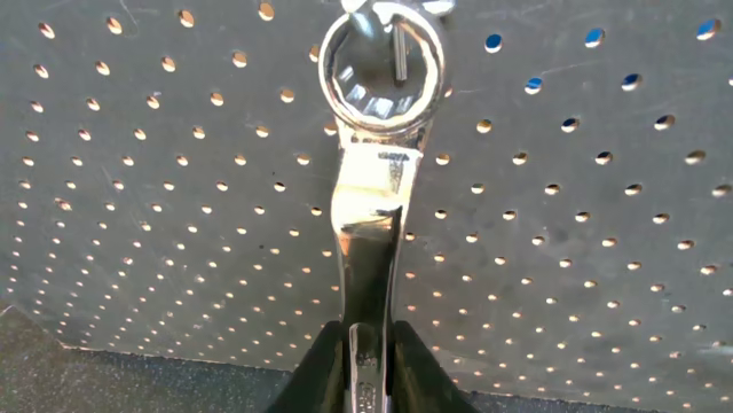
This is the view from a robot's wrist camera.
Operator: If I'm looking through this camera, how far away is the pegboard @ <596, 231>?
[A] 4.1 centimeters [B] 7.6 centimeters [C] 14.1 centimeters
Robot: [C]
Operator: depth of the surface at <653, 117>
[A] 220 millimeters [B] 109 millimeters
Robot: [B]
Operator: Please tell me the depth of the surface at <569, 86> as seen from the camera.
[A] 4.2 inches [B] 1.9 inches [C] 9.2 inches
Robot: [A]
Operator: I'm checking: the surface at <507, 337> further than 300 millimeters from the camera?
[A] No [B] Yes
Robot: [A]
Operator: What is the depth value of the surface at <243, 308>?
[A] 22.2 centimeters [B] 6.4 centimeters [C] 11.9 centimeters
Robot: [A]
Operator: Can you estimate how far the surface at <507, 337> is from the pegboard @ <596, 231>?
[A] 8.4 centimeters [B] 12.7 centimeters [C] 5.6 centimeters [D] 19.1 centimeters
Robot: [A]
